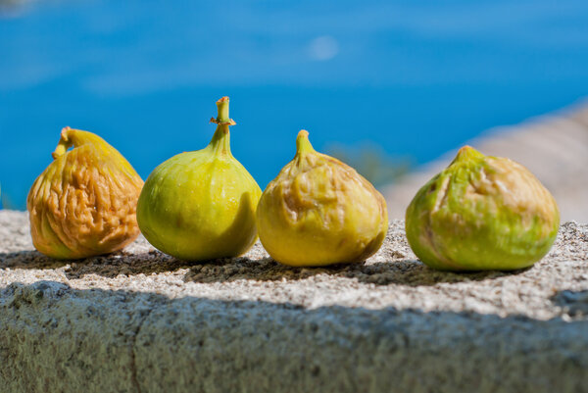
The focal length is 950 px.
(1) Is the fig near (200, 201) further away from the camera than point (265, 331)?
a. No
b. Yes
Solution: b
(2) How far off is the wrinkled brown fig near (83, 199) from whoever took this picture?
a. 0.167 m
b. 0.076 m
c. 0.035 m
d. 0.367 m
Solution: d
(3) How far is the fig stem near (221, 128) from where the picture was taken?
a. 0.125 m
b. 0.355 m
c. 0.210 m
d. 0.074 m
Solution: b
(4) Distance of the wrinkled brown fig near (83, 199) relative to point (98, 192)?
Solution: 0.006 m.
(5) How far do you reckon the fig near (200, 201) is from the fig stem near (221, 128)?
a. 0.099 m
b. 0.033 m
c. 0.019 m
d. 0.057 m
Solution: b
(6) Do you think point (98, 192) or point (505, 195) is closer to the camera?
a. point (505, 195)
b. point (98, 192)
Solution: a
